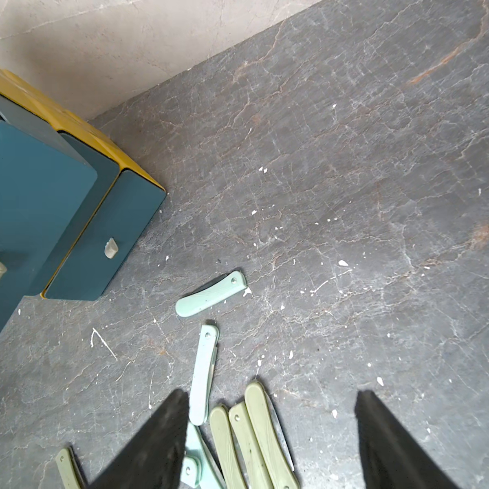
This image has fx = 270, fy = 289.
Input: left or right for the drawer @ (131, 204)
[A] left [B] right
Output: [A] left
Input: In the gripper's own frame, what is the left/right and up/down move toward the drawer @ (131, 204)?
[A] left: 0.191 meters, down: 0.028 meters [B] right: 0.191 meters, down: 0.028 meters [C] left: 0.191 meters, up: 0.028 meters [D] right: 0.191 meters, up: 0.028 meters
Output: [A] left: 0.191 meters, down: 0.028 meters
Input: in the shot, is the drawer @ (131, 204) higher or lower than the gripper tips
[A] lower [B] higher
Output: [B] higher
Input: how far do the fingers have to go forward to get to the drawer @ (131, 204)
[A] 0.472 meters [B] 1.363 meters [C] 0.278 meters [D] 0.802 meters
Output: [C] 0.278 meters
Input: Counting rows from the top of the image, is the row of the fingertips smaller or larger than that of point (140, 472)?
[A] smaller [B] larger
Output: [A] smaller
